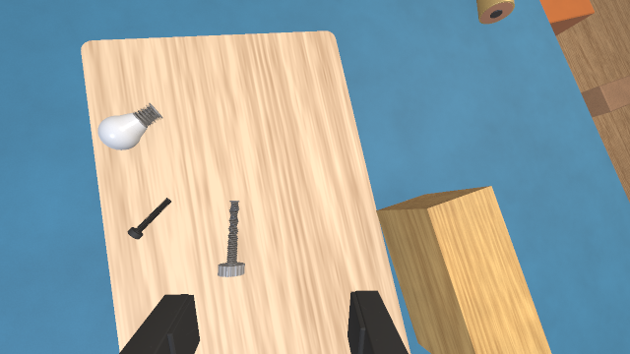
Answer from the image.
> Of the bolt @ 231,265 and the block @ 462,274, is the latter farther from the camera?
no
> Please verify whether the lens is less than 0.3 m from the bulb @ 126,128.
yes
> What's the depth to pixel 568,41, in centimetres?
150.0 cm
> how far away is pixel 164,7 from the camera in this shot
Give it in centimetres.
21.9 cm
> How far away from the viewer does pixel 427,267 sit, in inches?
7.1 in
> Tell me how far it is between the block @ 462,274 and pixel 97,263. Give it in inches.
9.8 in
